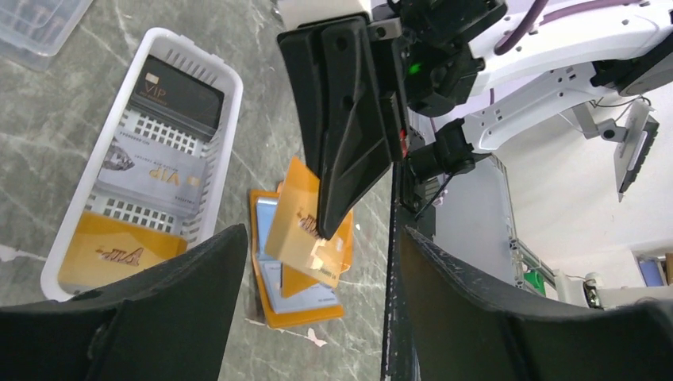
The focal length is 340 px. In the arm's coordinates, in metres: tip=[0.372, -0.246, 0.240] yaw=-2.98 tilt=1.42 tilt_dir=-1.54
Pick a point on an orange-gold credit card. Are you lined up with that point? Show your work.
Orange-gold credit card: at (312, 254)
Spot straight below the gripper: (277, 251)
Gap right in the image: about 0.027 m
Gap up in the image: about 0.007 m
Image right, in the arm's axes = (cos(yaw), sin(yaw)) = (cos(-2.98), sin(-2.98)) = (-0.987, -0.161)
Image up, in the arm's axes = (-sin(yaw), cos(yaw)) = (0.161, -0.987)
Move = gap right * image right + gap up * image up = 0.027 * (-0.987, -0.161) + 0.007 * (0.161, -0.987) = (-0.026, -0.011) m
New position = tip + move = (0.372, -0.246) + (-0.026, -0.011) = (0.346, -0.257) m
Length of the move = sqrt((-0.026)^2 + (-0.011)^2) = 0.028 m
Lined up (within 0.02 m)? 0.028 >= 0.02, so no
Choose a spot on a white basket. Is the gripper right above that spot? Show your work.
White basket: at (167, 45)
Spot straight below the gripper: (277, 251)
Gap right in the image: about -0.062 m
Gap up in the image: about 0.240 m
Image right, in the arm's axes = (cos(yaw), sin(yaw)) = (cos(-2.98), sin(-2.98)) = (-0.987, -0.161)
Image up, in the arm's axes = (-sin(yaw), cos(yaw)) = (0.161, -0.987)
Move = gap right * image right + gap up * image up = -0.062 * (-0.987, -0.161) + 0.240 * (0.161, -0.987) = (0.100, -0.227) m
New position = tip + move = (0.372, -0.246) + (0.100, -0.227) = (0.472, -0.473) m
Length of the move = sqrt(0.100^2 + (-0.227)^2) = 0.248 m
Lined up (within 0.02 m)? 0.248 >= 0.02, so no
